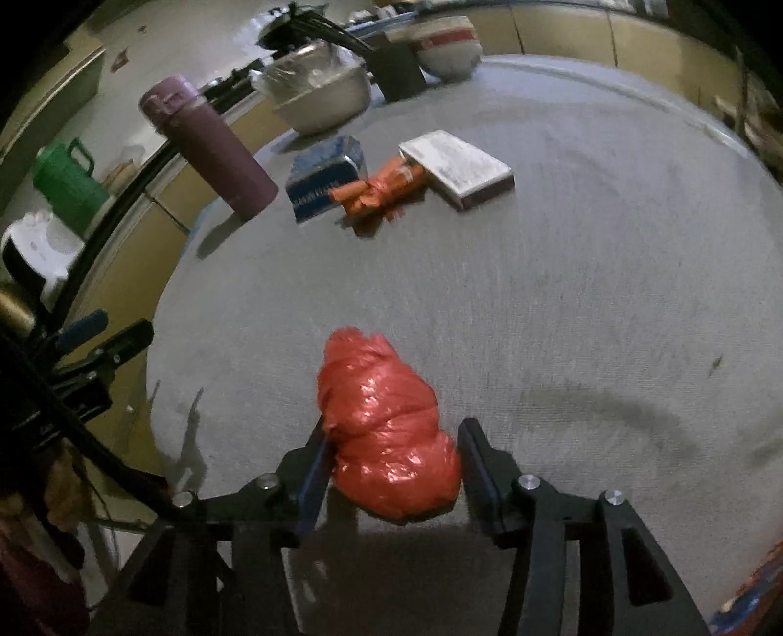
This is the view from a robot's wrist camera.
Input: Compare the depth of the knotted red plastic bag at pixel (398, 465) and the blue box at pixel (330, 164). Which is farther?
Output: Of the knotted red plastic bag at pixel (398, 465) and the blue box at pixel (330, 164), the camera is farther from the blue box.
Input: Could you tell me whether the knotted red plastic bag at pixel (398, 465) would fit into a gap 2 centimeters wide?
Output: Nope
